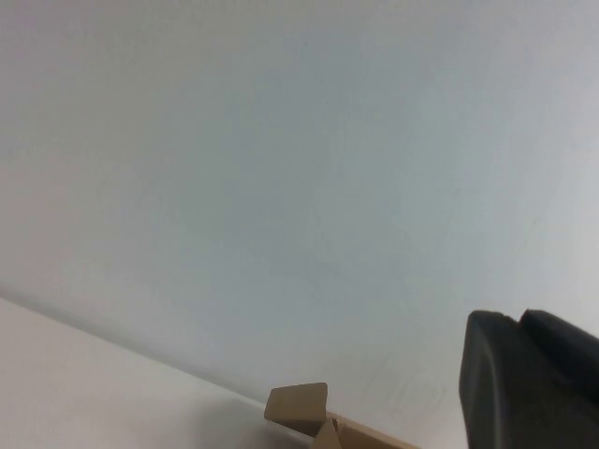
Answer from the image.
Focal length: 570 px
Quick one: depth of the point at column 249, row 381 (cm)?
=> 86.6cm
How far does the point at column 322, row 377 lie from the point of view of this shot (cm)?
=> 88.2cm
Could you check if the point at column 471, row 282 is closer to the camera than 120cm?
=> yes
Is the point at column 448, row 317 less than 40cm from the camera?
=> no
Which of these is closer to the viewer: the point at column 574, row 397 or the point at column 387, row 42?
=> the point at column 574, row 397
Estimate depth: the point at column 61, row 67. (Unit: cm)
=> 69.0cm
